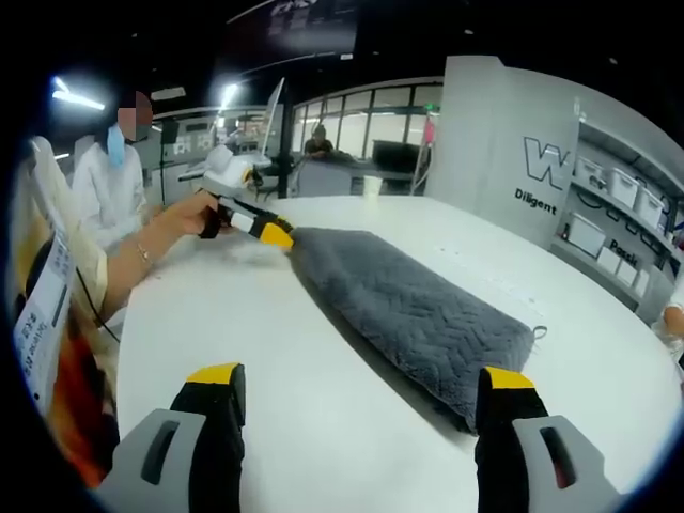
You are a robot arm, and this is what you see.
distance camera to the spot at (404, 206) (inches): 32.3
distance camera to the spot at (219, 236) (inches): 16.0
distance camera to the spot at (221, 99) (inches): 151.0
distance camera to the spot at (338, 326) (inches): 9.7
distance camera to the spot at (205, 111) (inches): 149.9
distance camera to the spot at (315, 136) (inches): 119.8
